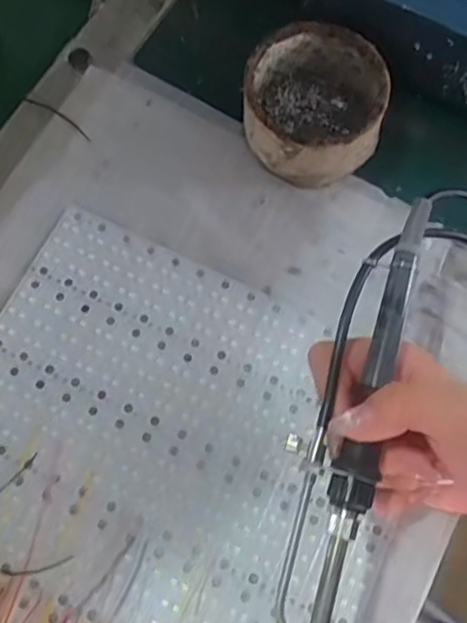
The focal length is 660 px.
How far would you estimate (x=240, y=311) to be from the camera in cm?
37.6

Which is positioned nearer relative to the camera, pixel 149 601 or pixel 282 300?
pixel 149 601

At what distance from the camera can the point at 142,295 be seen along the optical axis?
379 mm

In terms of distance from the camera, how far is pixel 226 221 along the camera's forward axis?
0.386m

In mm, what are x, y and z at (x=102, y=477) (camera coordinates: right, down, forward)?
(-67, 84, 356)

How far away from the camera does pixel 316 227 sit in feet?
1.281

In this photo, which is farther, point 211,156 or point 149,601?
point 211,156

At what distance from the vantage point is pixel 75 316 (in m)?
0.377

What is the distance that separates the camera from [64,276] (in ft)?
1.251

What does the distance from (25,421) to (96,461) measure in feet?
0.142

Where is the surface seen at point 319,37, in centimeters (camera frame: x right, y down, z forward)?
(5.2, -16.6, 38.1)

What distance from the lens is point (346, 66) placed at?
15.63 inches

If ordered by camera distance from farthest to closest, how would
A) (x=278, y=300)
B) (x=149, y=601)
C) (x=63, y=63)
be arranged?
(x=63, y=63), (x=278, y=300), (x=149, y=601)

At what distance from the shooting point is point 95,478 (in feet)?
1.169

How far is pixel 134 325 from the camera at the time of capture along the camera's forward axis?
0.375 metres

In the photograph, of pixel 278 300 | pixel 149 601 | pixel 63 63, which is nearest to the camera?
pixel 149 601

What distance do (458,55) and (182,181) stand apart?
177mm

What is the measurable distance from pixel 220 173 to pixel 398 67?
13.1 cm

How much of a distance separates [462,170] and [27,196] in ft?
0.882

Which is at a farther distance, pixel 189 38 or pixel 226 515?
pixel 189 38

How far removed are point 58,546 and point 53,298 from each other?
12.8 cm

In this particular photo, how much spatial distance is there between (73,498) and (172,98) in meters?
0.239

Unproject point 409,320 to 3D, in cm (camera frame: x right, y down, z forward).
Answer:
(10.0, 0.5, 37.0)
